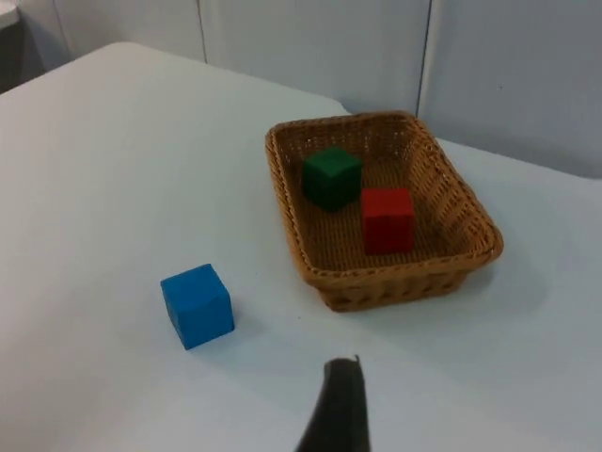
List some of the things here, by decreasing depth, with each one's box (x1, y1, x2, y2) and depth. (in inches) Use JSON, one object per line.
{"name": "green cube", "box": [302, 147, 362, 212], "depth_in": 24.6}
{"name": "brown wicker basket", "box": [266, 112, 503, 312], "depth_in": 23.3}
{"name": "red cube", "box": [361, 188, 415, 254], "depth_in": 22.3}
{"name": "blue cube", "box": [161, 265, 234, 349], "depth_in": 19.8}

